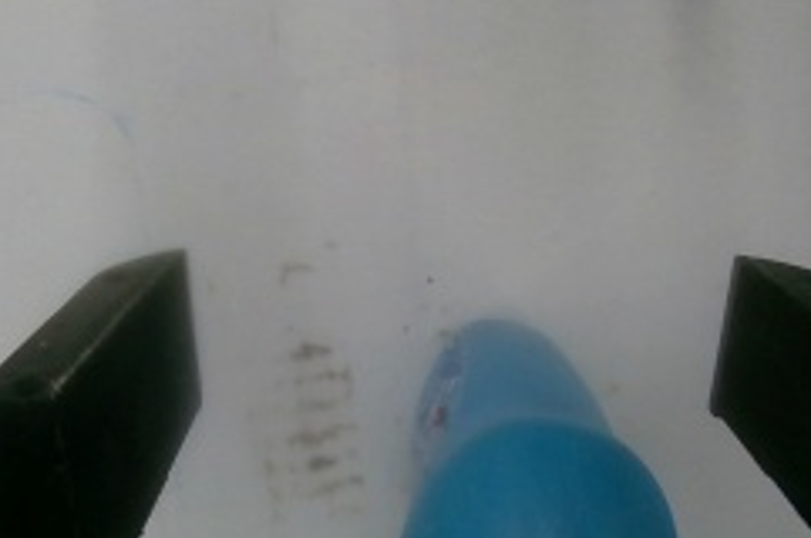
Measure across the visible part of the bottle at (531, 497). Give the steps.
Actual size ~ 4.5 cm
Edge pixels: (415, 497), (664, 497)
Apparent size = 664 - 415 = 249 px
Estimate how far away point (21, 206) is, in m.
0.300
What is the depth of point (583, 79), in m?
0.278
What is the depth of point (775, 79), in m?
0.272
